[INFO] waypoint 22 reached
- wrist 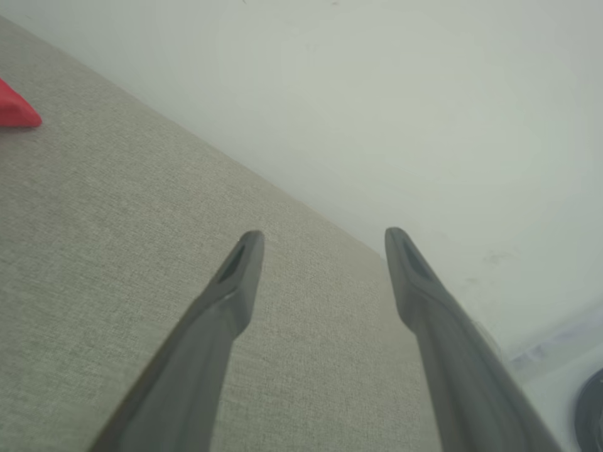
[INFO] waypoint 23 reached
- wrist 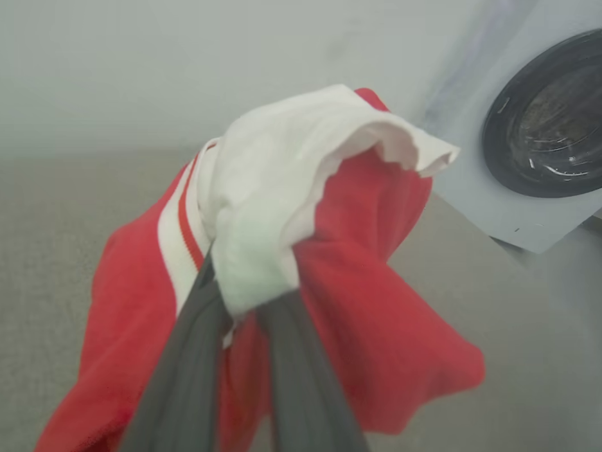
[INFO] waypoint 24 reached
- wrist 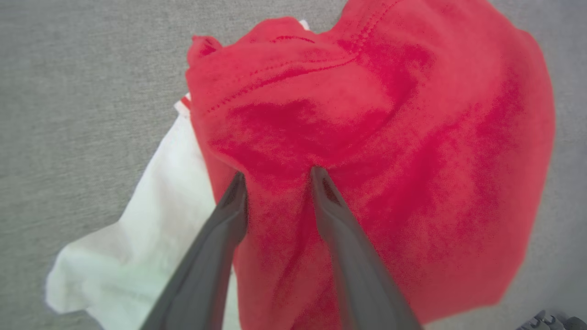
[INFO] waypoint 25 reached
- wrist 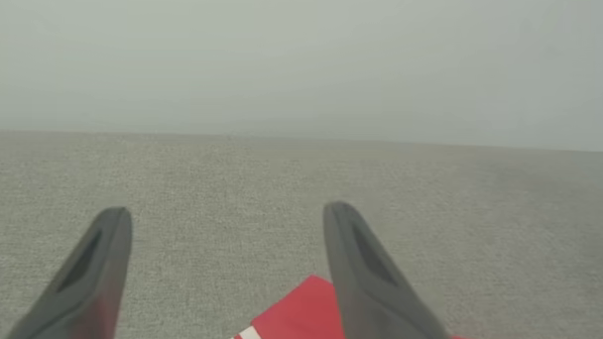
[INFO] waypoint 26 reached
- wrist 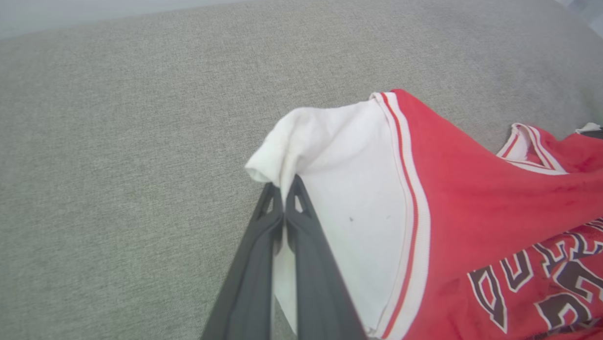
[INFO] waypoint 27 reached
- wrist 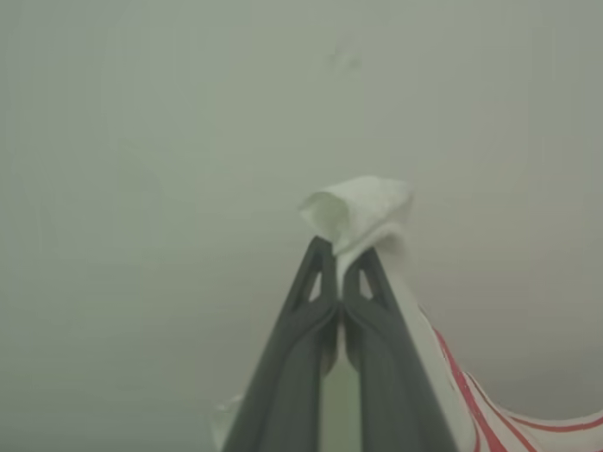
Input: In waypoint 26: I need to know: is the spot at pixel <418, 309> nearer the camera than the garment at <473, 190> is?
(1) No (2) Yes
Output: 2
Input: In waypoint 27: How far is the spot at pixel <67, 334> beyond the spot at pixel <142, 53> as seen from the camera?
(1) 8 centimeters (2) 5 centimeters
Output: 1
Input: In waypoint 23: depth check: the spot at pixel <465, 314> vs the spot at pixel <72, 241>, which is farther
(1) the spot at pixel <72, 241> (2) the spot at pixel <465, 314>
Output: 2
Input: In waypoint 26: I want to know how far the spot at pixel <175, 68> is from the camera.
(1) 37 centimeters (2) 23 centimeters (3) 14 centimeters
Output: 2
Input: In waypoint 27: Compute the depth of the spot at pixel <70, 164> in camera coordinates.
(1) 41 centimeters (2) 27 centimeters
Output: 2
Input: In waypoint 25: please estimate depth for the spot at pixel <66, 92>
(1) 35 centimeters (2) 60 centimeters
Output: 2
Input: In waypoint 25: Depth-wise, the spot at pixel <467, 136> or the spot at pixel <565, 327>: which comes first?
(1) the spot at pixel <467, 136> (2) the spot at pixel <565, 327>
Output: 2
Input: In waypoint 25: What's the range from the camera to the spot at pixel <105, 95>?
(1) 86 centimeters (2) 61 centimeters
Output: 2
